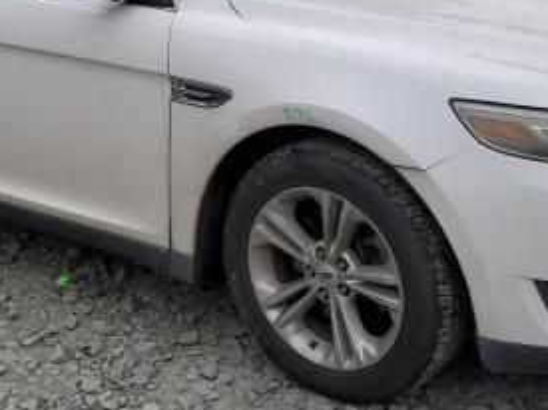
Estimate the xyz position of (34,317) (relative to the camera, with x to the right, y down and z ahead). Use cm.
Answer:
(-83, 39, 387)

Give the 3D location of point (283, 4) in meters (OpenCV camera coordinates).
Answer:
(0.03, -0.58, 3.16)

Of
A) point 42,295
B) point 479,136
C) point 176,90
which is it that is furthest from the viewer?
point 42,295

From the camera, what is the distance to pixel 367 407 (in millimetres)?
3158

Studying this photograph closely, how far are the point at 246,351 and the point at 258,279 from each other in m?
0.41

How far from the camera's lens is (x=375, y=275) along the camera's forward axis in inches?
118

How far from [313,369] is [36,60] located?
1344mm

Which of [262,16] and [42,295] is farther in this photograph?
[42,295]

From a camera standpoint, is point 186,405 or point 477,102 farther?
point 186,405

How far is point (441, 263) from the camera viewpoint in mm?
2836

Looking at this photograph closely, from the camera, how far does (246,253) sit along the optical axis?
322 cm

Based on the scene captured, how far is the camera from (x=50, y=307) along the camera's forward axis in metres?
3.93

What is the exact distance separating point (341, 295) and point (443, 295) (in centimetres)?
34

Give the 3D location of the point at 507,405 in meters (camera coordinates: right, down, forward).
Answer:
(0.67, 0.57, 3.20)

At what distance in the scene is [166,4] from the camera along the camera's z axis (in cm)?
328

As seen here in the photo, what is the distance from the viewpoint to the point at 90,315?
386cm

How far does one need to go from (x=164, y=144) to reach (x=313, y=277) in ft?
2.00

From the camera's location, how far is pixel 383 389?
10.00 ft

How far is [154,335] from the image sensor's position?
370 cm

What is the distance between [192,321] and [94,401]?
54 centimetres

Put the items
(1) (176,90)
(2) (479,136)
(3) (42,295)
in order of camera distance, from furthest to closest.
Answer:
(3) (42,295), (1) (176,90), (2) (479,136)

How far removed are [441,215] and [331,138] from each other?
397 millimetres

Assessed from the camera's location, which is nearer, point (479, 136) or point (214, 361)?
point (479, 136)
